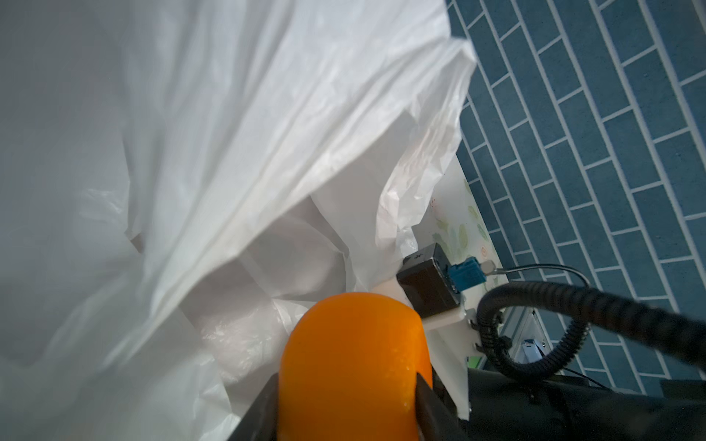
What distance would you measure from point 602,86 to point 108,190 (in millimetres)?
679

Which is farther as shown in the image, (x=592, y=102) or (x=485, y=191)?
(x=485, y=191)

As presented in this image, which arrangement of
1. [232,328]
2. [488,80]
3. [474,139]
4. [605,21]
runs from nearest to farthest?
1. [232,328]
2. [605,21]
3. [488,80]
4. [474,139]

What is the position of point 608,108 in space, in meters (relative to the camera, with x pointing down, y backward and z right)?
(-0.212, -0.425, 0.453)

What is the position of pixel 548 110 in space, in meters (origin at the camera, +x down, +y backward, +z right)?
(-0.235, -0.477, 0.395)

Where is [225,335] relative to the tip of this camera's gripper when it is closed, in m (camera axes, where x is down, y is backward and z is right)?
(0.014, -0.087, -0.085)

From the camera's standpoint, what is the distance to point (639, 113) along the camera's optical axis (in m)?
0.404

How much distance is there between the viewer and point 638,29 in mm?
381

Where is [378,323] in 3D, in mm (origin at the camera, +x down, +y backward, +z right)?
(25, -81, 11)

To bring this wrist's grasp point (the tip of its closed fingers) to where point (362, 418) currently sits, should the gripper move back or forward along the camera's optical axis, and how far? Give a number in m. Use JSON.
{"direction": "back", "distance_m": 0.024}

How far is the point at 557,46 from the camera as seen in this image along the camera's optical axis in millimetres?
444

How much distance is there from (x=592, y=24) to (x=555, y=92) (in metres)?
0.092

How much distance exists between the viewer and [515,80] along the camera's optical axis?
0.496m

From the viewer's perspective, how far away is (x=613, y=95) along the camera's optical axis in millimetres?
417

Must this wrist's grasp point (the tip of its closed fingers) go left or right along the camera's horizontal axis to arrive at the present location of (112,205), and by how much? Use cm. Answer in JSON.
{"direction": "left", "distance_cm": 14.1}

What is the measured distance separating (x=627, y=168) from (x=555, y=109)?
15.2 cm

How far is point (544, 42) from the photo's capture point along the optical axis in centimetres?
45.4

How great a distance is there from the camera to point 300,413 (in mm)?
73

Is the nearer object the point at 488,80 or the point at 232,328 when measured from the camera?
the point at 232,328

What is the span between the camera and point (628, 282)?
0.474 m

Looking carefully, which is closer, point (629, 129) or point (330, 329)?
point (330, 329)

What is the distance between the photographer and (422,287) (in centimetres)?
14.2

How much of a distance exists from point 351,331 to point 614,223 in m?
0.636

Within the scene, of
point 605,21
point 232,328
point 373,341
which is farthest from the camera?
point 605,21

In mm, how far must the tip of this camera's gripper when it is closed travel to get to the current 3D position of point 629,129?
621

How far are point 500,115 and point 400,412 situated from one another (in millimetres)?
634

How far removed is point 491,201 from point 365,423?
647 mm
